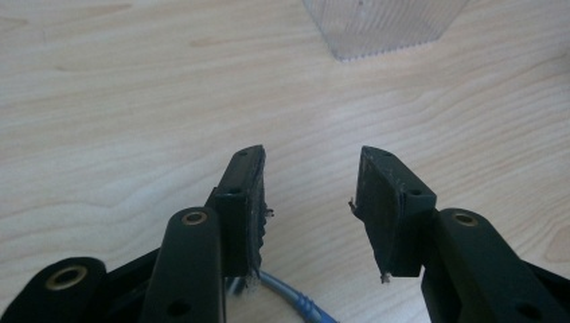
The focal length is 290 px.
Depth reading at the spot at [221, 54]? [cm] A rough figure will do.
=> 22 centimeters.
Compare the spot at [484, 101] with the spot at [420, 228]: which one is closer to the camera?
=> The spot at [420, 228].
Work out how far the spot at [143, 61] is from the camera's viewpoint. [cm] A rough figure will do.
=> 21 centimeters.
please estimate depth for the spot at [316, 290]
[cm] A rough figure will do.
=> 16 centimeters.
